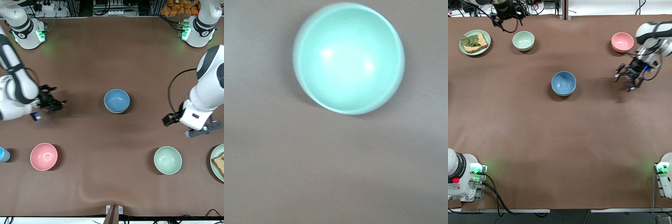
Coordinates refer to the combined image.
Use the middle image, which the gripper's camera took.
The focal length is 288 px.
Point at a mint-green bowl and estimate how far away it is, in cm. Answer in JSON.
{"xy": [349, 57], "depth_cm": 40.2}
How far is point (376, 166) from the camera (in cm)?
43.8
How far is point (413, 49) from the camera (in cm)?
41.7
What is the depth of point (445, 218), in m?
0.456
